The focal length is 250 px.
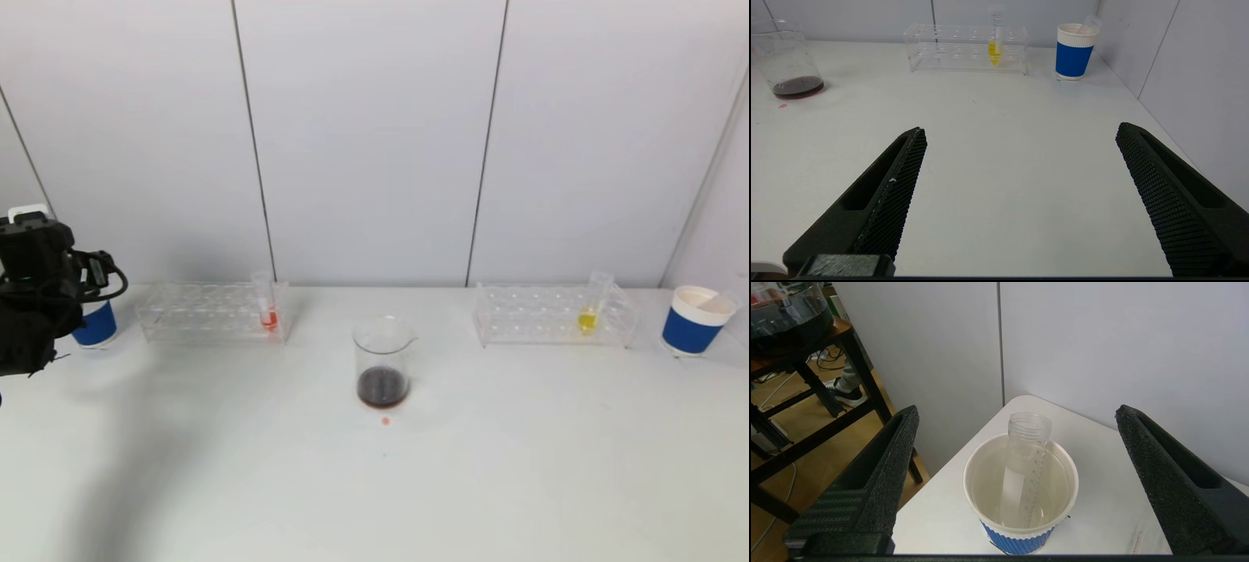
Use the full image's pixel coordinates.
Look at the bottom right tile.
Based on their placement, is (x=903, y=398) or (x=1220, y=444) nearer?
(x=1220, y=444)

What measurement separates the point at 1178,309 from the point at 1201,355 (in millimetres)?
47

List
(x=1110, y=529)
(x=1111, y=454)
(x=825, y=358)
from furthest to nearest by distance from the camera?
(x=825, y=358) > (x=1111, y=454) > (x=1110, y=529)

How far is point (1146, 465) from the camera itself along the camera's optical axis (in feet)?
0.321

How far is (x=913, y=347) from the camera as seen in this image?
1.650 ft

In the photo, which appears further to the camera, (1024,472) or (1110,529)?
(1110,529)

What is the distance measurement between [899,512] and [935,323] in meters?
0.294

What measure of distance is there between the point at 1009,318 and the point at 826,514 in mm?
298

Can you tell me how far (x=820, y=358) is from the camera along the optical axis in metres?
1.966

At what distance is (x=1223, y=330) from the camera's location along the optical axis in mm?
198

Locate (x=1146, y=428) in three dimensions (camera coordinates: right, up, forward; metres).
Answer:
(0.062, -0.004, 0.103)

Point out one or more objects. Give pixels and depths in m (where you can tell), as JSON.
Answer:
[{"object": "empty clear tube", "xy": [1029, 437]}, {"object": "blue paper cup", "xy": [1019, 531], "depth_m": 0.164}]

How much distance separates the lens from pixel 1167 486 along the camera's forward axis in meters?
0.084

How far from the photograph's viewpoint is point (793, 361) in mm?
527

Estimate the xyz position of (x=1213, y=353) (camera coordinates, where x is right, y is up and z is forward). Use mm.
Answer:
(183, 57, 210)

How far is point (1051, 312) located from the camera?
0.902 feet

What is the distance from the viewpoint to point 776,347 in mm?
500

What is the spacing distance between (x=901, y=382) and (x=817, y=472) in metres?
0.969
